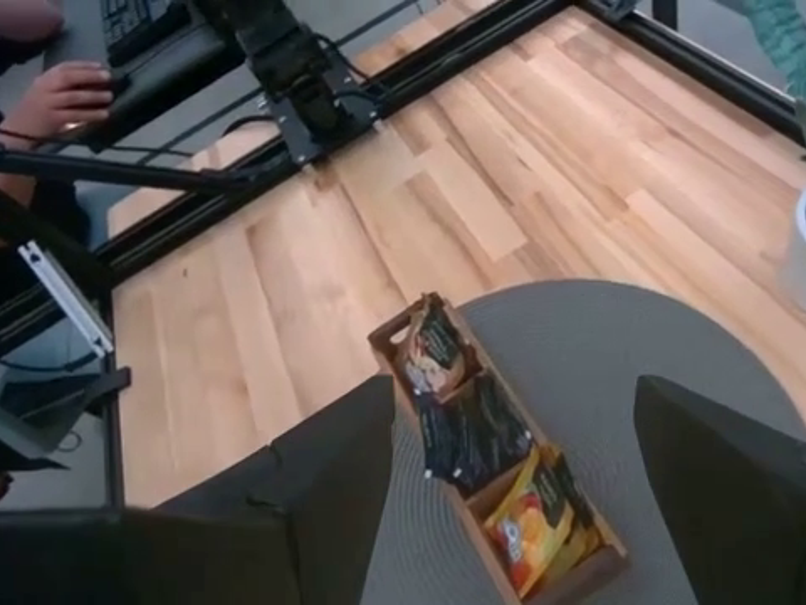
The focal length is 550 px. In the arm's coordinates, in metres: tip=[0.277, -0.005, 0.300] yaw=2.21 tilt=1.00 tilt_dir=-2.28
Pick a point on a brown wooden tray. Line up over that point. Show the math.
Brown wooden tray: pixel (601, 565)
Spot straight below the gripper: (640, 591)
Gap right in the picture: about -0.016 m
Gap up in the picture: about 0.008 m
Picture right, in the arm's axes = (cos(yaw), sin(yaw)) = (cos(2.21), sin(2.21)) = (-0.597, 0.803)
Picture up, in the arm's axes = (-sin(yaw), cos(yaw)) = (-0.803, -0.597)
Move = gap right * picture right + gap up * picture up = -0.016 * (-0.597, 0.803) + 0.008 * (-0.803, -0.597) = (0.003, -0.018) m
New position = tip + move = (0.277, -0.005) + (0.003, -0.018) = (0.280, -0.023) m
Length of the move = sqrt(0.003^2 + (-0.018)^2) = 0.018 m
Lined up to begin with (within 0.02 m)? 0.018 < 0.02, so yes
